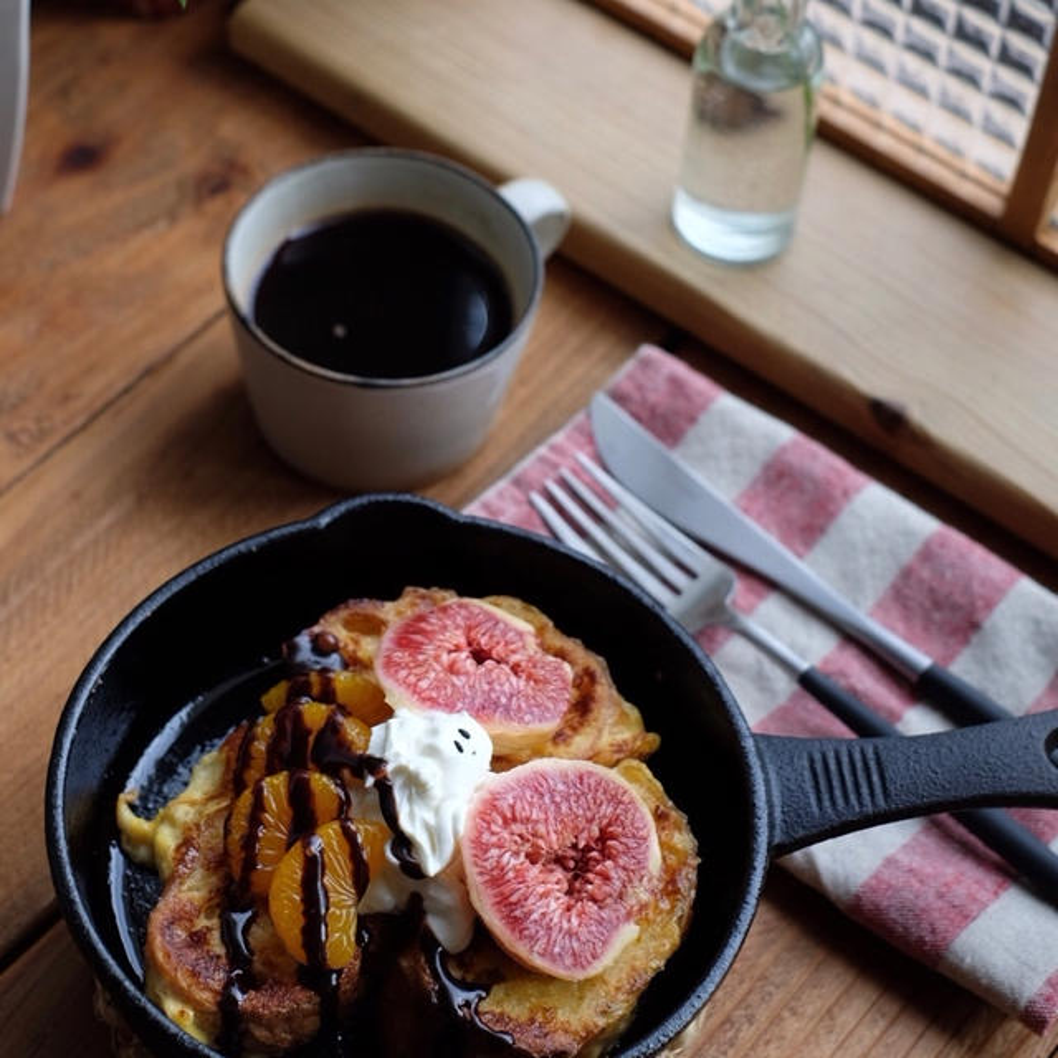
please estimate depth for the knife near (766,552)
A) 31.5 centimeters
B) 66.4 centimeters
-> B)
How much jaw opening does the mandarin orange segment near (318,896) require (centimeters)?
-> 1.8 centimeters.
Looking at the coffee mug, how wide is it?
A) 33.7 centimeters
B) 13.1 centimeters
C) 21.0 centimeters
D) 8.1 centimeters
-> D)
